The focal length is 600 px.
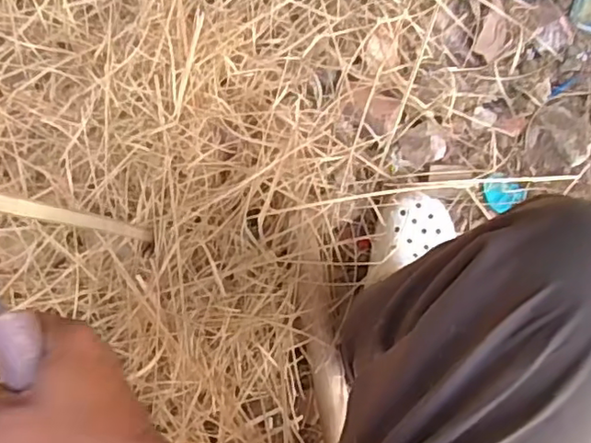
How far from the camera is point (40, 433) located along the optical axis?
28.5 centimetres

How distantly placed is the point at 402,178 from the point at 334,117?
124 millimetres

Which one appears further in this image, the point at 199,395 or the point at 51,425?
the point at 199,395

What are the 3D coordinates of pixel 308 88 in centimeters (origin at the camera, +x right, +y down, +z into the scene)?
(1.3, -16.3, 76.2)

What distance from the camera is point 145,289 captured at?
721 mm

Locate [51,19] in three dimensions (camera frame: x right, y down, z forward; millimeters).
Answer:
(-307, -249, 750)

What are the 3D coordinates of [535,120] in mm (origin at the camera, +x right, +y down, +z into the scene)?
(341, -141, 894)

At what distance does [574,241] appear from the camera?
0.354m

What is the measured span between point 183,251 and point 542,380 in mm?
482

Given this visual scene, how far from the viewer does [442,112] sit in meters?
0.846

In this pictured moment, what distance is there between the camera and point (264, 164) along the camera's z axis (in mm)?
726

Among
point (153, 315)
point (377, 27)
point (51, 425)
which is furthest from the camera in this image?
point (377, 27)

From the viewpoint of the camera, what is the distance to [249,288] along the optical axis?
2.363 feet

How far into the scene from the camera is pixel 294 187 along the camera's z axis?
72.4 centimetres

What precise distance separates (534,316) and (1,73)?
2.244ft

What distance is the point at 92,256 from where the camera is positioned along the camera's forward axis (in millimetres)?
719

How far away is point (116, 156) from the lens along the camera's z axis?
736mm

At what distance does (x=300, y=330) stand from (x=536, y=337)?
392 millimetres

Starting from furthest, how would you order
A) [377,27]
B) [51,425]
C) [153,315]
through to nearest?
1. [377,27]
2. [153,315]
3. [51,425]

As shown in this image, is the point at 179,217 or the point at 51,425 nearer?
the point at 51,425

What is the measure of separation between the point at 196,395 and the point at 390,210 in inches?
13.26

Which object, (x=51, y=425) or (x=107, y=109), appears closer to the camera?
(x=51, y=425)

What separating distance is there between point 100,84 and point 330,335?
40.6 cm
